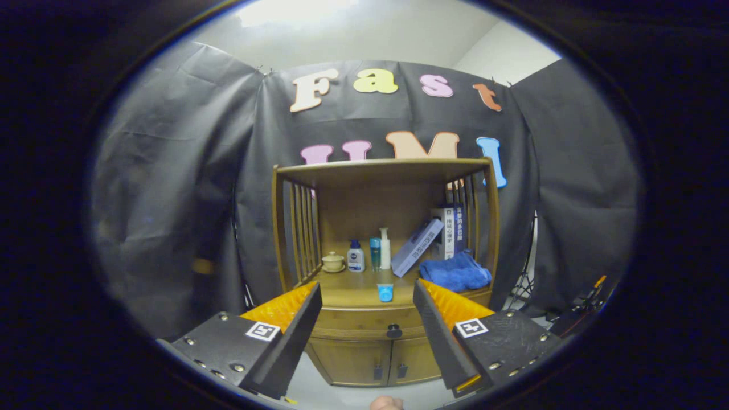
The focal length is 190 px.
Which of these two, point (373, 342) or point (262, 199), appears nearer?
point (373, 342)

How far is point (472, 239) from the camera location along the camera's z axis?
1.733 feet

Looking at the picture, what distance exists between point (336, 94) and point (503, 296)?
1.64 metres

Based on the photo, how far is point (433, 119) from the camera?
793 mm

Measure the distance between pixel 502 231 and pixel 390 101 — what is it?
96.2 cm

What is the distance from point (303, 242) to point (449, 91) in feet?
3.85

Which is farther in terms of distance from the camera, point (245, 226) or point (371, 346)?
point (245, 226)

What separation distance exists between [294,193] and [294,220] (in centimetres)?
9.2

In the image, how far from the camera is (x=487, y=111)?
2.580 feet

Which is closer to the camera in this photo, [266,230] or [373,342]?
[373,342]

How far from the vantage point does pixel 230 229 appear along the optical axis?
0.64m

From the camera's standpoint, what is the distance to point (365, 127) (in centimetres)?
80.3

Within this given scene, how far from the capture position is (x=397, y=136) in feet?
2.62

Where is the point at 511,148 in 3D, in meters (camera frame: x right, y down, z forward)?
(0.823, -0.428, 0.776)

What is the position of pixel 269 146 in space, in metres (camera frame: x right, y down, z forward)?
(-0.473, -0.361, 0.743)

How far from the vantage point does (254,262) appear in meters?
0.68

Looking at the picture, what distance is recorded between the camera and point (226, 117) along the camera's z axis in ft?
1.84
